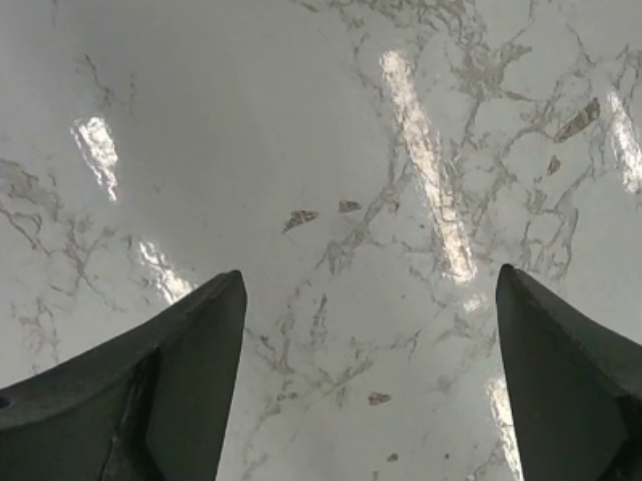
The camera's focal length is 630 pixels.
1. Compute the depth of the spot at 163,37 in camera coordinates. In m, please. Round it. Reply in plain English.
It's 0.21 metres away.
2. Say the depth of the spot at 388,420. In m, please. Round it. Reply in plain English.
The spot at 388,420 sits about 0.29 metres away.
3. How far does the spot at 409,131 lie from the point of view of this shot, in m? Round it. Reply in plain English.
The camera is 0.24 metres from the spot at 409,131.
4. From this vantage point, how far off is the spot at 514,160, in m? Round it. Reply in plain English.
Looks like 0.26 metres.
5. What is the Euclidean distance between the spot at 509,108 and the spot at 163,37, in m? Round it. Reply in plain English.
roughly 0.14 metres
